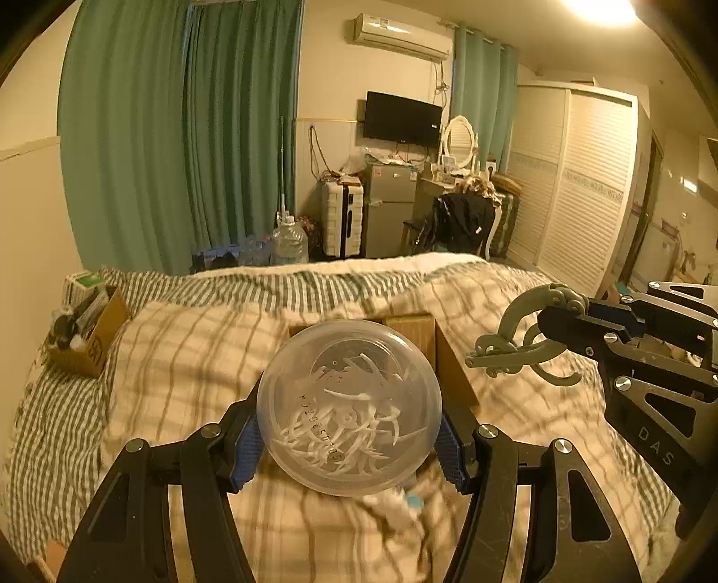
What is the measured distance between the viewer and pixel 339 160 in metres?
2.113

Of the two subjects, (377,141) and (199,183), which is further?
(377,141)

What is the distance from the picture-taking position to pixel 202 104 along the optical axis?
5.055 ft

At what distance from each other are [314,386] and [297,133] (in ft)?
7.773

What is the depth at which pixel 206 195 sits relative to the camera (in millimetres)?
1987

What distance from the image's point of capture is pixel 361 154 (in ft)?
6.847

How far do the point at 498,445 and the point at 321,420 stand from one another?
5.7 cm

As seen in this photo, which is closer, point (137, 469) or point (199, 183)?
point (137, 469)

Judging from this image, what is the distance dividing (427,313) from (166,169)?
1890mm

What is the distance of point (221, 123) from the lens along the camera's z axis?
170.7 centimetres

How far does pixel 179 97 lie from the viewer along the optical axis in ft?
4.415

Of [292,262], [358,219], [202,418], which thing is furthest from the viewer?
[358,219]

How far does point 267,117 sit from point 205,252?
49.26 inches

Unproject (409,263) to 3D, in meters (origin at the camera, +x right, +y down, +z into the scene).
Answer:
(0.206, -0.146, 0.909)

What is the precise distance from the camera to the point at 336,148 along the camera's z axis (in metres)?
2.048

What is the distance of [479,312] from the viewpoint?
19.30 inches

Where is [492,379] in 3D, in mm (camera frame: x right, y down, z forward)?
(223, 112, 376)

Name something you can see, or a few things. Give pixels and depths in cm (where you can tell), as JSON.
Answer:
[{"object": "plaid bed", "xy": [188, 358], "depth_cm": 34.7}, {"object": "clear plastic bottle", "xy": [349, 412]}]
